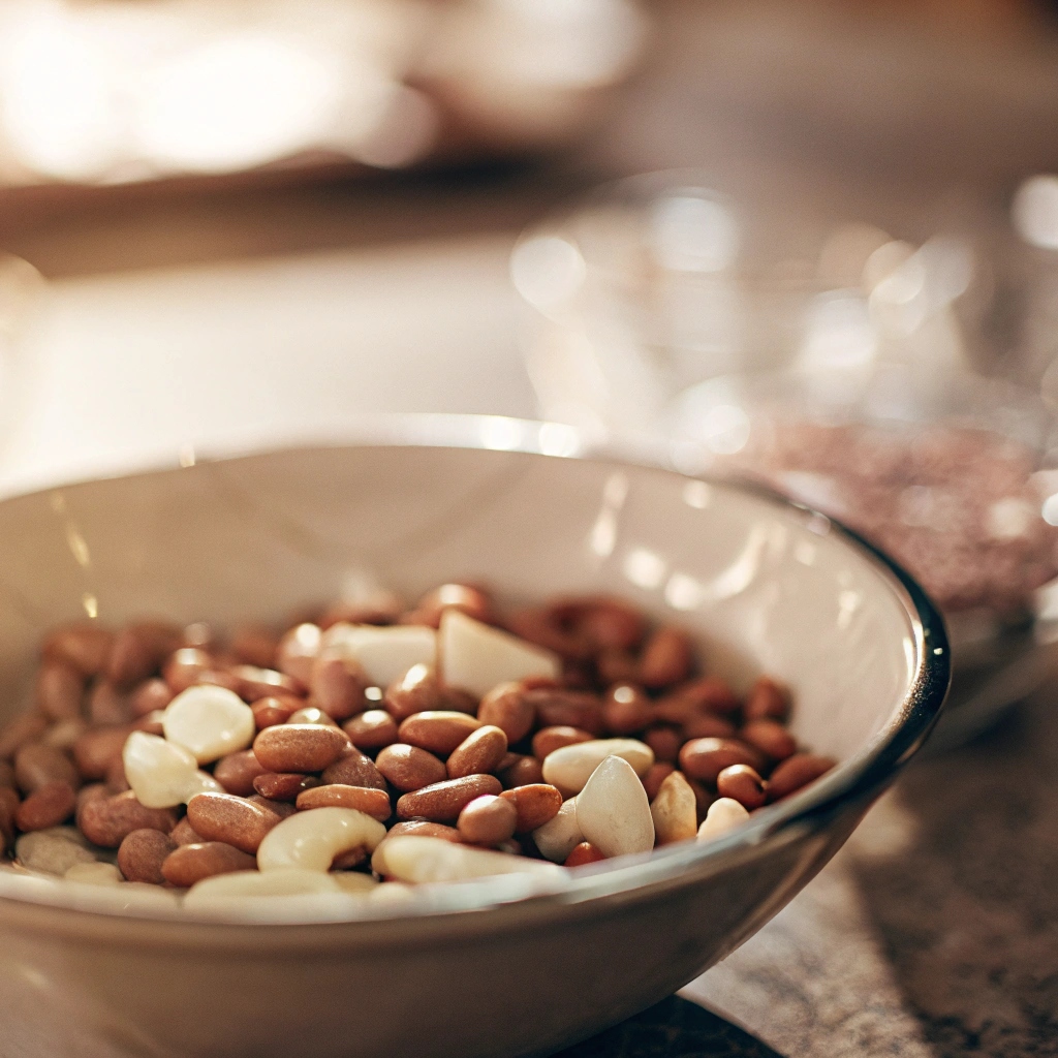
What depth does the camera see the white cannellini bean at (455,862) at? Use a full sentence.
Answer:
Seen from the camera, the white cannellini bean at (455,862) lies at a depth of 21.3 centimetres.
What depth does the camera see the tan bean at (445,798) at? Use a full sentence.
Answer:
Seen from the camera, the tan bean at (445,798) lies at a depth of 23.3 centimetres.
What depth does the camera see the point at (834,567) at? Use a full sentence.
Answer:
Seen from the camera, the point at (834,567) lies at a depth of 26.2 centimetres.
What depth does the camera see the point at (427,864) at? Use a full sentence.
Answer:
Seen from the camera, the point at (427,864) lies at a depth of 21.2 centimetres.
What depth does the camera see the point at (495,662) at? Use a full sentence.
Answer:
Seen from the camera, the point at (495,662) lies at a depth of 28.0 centimetres.
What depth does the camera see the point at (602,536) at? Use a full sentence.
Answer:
Seen from the camera, the point at (602,536) lies at a depth of 30.6 centimetres.
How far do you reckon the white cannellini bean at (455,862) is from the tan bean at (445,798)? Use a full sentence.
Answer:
Taking depth into account, the white cannellini bean at (455,862) and the tan bean at (445,798) are 2.1 centimetres apart.
